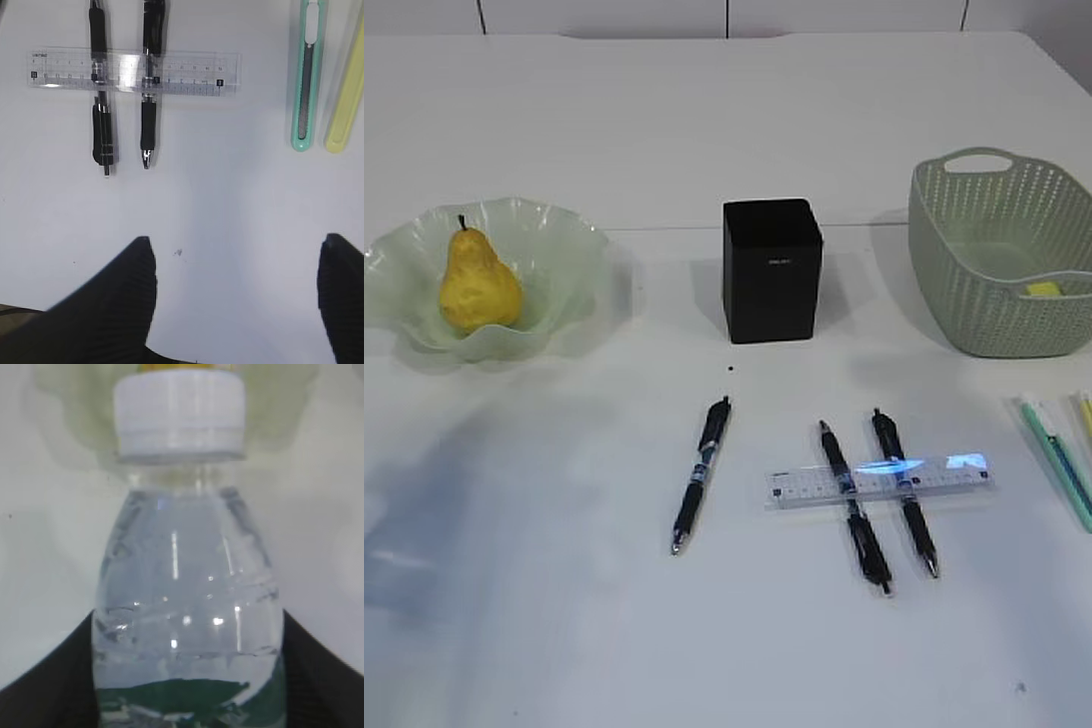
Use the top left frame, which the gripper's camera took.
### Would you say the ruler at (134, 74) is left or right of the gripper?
That's left.

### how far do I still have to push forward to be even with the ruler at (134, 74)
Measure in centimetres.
20.6 cm or so.

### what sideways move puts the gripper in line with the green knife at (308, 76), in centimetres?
6.0 cm right, approximately.

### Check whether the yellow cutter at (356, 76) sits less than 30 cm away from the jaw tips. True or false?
True

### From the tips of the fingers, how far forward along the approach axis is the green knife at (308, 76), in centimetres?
Something like 18.5 cm.

